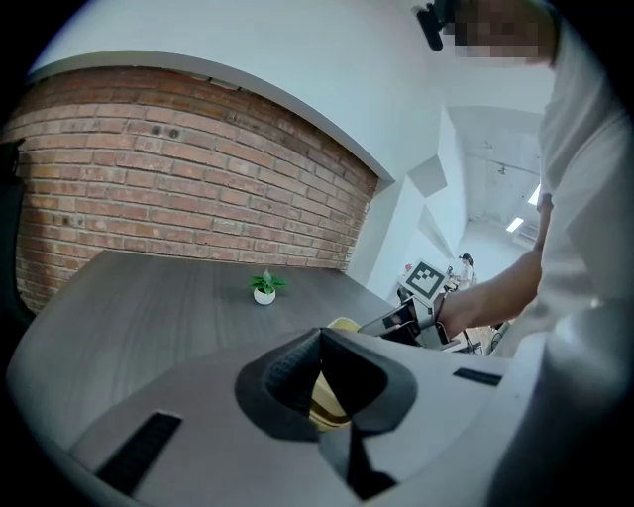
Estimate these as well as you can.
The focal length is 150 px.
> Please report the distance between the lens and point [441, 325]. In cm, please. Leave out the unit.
19.4
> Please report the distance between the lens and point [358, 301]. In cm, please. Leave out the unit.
62.7
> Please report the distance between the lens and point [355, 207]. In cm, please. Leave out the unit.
88.6
